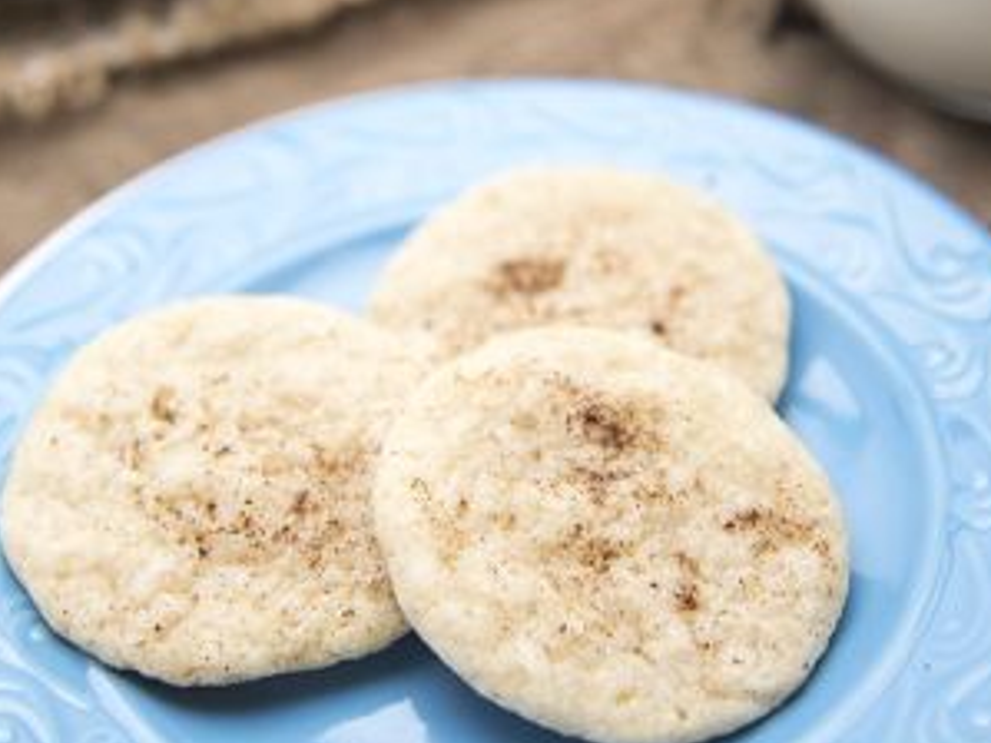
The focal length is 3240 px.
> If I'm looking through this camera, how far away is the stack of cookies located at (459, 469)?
It's 491 millimeters away.
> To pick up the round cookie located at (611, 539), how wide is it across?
Best guess: 73 millimeters.
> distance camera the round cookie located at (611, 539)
Maybe 487 millimeters.
